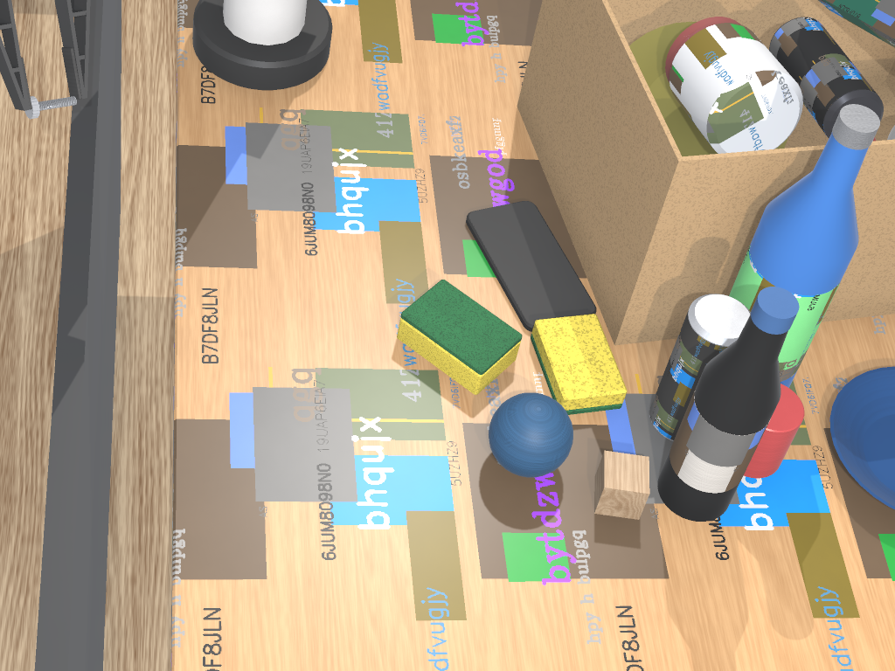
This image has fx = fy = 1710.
farther from lens, the bottle at <728, 413> or the phone at <529, 263>: phone
the bottle at <728, 413> aperture needed (m): 0.06
distance from camera to the cube at <621, 485> (m): 1.32
the bolt at <48, 105> z-depth (m): 1.12
